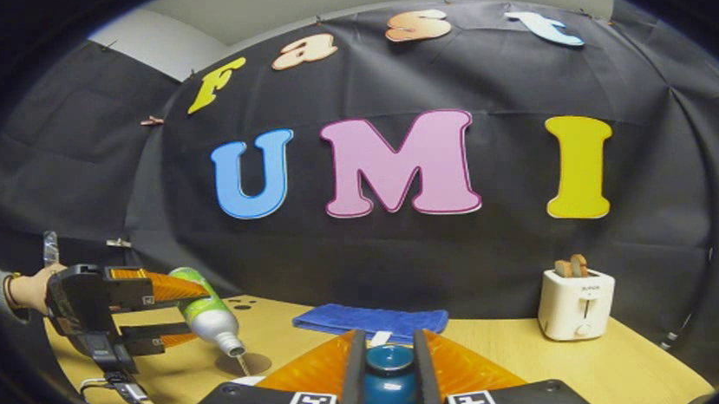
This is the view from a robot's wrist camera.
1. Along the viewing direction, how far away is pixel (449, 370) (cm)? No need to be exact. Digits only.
8
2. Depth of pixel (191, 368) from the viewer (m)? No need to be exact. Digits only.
0.28
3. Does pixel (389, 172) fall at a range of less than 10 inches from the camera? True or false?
False.
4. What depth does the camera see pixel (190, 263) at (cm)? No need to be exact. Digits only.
78
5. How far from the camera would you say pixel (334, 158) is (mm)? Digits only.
625
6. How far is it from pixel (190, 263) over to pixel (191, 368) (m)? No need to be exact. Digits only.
0.60
